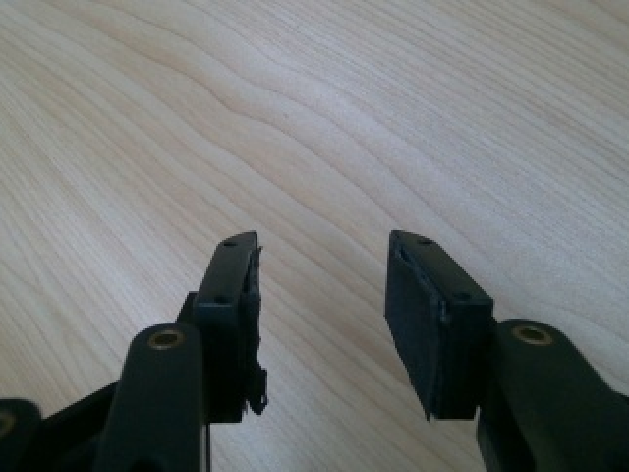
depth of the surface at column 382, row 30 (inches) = 6.9
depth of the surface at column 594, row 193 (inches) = 5.9
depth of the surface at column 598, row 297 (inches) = 5.6
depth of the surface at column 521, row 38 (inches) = 6.6
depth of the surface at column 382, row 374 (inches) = 5.7
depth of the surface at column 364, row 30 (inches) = 6.9
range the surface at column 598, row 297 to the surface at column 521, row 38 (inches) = 3.9
